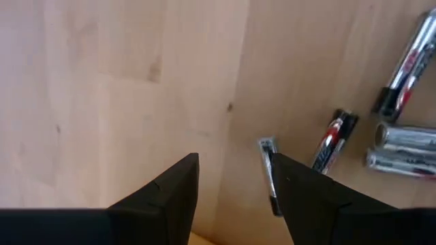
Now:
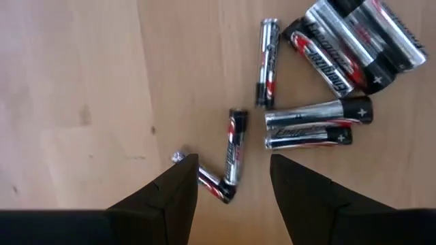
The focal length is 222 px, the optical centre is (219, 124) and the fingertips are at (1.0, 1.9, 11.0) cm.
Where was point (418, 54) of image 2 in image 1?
out of view
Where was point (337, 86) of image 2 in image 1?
out of view
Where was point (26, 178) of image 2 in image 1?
[72, 121]
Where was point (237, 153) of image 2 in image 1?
[330, 161]
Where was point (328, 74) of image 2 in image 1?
out of view
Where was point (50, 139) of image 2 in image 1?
[108, 86]
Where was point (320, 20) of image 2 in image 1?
out of view
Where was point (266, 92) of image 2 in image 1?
[396, 101]
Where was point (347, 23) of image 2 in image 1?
out of view
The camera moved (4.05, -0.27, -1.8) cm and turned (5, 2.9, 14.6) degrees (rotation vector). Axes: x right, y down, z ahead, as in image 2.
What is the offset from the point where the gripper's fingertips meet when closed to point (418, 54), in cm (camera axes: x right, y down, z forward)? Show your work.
In image 1: out of view, so can't triangulate
Depth ≈ 9.1 cm
Right of the camera = (x - centre x) * depth / focal length = (418 - 219) * 9.1 / 222 = 8.2 cm
Down from the camera = (y - centre y) * depth / focal length = (54 - 124) * 9.1 / 222 = -2.9 cm
From the fingertips = (right, down, depth) - fingertips = (8.2, -2.9, 9.1) - (1.0, 1.9, 11.0) = (7.2, -4.8, -1.9) cm
Between the fingers? no
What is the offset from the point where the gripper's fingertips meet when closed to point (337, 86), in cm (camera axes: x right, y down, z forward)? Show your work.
In image 1: out of view, so can't triangulate
Depth ≈ 10.3 cm
Right of the camera = (x - centre x) * depth / focal length = (337 - 219) * 10.3 / 222 = 5.5 cm
Down from the camera = (y - centre y) * depth / focal length = (86 - 124) * 10.3 / 222 = -1.8 cm
From the fingertips = (right, down, depth) - fingertips = (5.5, -1.8, 10.3) - (1.0, 1.9, 11.0) = (4.5, -3.7, -0.7) cm
Between the fingers? no
